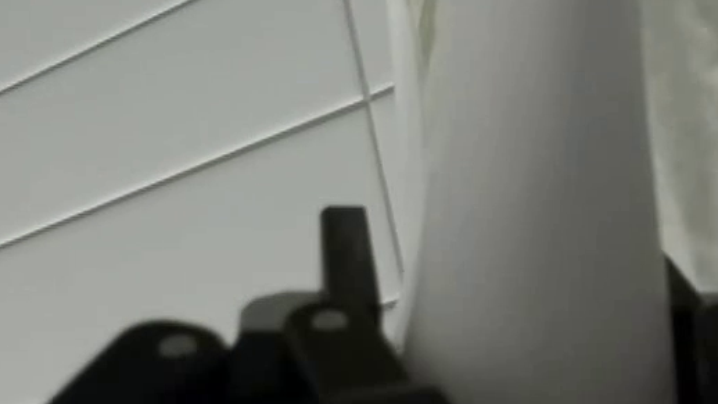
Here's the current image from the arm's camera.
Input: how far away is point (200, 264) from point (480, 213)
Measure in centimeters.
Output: 25.4 cm
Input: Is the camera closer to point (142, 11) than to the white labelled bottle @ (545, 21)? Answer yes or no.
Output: no
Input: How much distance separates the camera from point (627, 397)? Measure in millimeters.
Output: 130 mm
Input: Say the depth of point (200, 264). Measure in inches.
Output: 14.7 in
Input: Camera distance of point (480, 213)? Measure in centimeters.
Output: 13.2 cm
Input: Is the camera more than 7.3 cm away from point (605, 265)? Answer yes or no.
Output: yes
